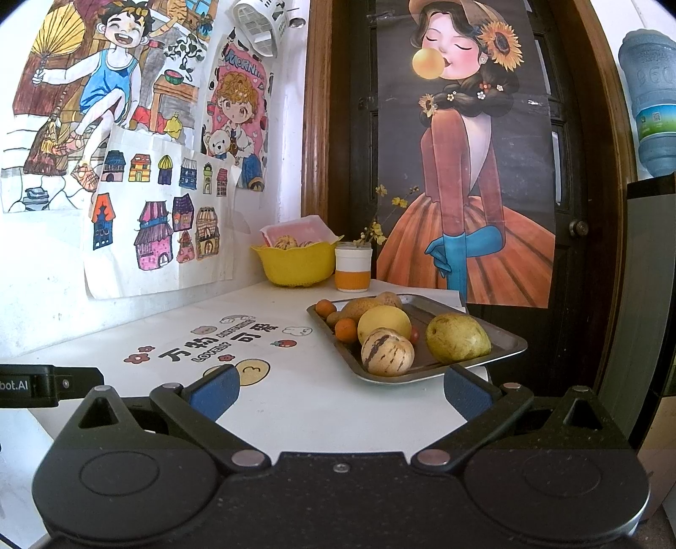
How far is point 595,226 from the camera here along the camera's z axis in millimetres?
733

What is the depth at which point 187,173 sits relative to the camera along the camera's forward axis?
1.637 feet

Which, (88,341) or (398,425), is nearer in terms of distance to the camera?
(398,425)

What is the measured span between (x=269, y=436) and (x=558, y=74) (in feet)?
4.251

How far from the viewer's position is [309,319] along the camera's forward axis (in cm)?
49.0

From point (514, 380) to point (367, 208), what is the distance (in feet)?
2.608

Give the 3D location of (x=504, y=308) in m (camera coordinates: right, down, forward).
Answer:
(0.533, 0.058, 0.938)

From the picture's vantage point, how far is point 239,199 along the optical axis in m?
0.682

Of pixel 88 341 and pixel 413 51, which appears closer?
pixel 88 341

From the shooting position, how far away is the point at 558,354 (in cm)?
89.5

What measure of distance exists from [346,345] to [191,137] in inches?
18.89

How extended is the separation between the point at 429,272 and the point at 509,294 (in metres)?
0.281

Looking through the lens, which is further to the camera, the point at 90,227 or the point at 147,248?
the point at 147,248

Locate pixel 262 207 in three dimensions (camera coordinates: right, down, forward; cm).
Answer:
(-20.5, -21.8, 77.9)

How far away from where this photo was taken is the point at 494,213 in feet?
2.927

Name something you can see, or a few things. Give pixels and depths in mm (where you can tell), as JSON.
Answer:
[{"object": "water bottle", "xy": [651, 101]}, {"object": "steel tray", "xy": [505, 344]}, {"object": "green pear", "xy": [456, 338], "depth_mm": 279}, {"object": "striped melon", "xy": [387, 353], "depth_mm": 265}, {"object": "yellow bowl", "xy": [296, 264], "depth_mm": 680}, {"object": "yellow round fruit", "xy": [383, 323]}]

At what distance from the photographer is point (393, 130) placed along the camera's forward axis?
940mm

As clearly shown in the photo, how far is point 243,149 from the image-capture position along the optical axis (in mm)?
667
